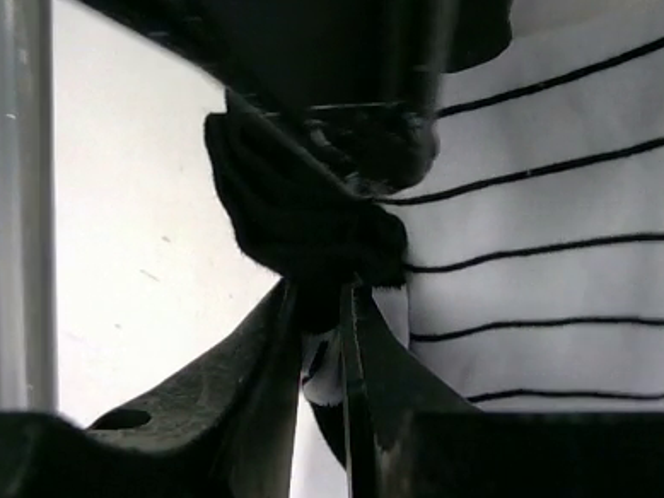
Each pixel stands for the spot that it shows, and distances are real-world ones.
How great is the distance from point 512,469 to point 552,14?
114mm

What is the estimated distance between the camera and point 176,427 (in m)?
0.073

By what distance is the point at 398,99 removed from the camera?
7.3 cm

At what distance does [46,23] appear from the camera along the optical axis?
0.201 m

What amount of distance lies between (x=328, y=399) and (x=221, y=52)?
0.096 meters

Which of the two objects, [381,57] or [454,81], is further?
[454,81]

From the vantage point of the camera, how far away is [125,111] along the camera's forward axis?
19.3 centimetres

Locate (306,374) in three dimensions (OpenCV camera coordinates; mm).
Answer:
(-6, 27, 148)

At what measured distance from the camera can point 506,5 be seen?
92 mm

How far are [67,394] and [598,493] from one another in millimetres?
244

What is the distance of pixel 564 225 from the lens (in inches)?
5.38

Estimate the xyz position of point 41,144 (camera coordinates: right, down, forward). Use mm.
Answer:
(-94, -34, 217)

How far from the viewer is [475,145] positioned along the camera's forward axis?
14.2 centimetres

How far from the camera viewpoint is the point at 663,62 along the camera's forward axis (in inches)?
4.68

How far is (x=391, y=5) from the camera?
0.062m

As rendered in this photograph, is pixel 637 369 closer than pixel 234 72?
No

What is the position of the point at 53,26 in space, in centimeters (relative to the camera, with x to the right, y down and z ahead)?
(-8.4, -6.7, 20.0)

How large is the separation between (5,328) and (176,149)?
118mm

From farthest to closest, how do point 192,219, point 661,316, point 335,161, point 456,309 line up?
point 192,219 > point 456,309 > point 661,316 > point 335,161

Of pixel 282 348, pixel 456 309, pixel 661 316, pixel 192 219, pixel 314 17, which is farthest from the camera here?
pixel 192 219

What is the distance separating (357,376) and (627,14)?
0.083m

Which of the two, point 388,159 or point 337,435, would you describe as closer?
point 388,159
